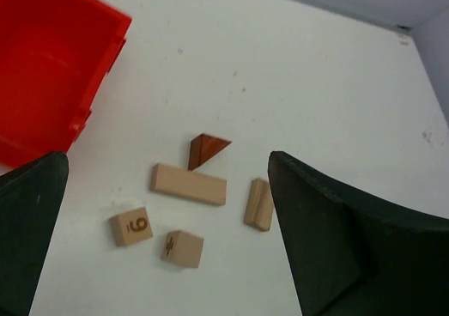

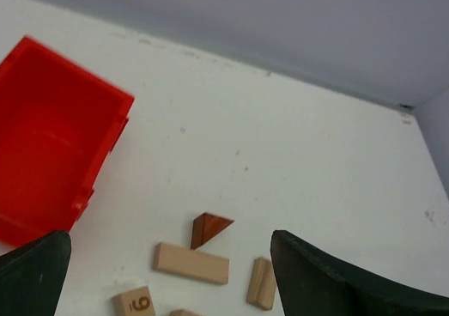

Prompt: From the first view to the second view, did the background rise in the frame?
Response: No.

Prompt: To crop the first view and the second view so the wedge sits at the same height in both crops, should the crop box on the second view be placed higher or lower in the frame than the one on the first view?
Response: Lower.

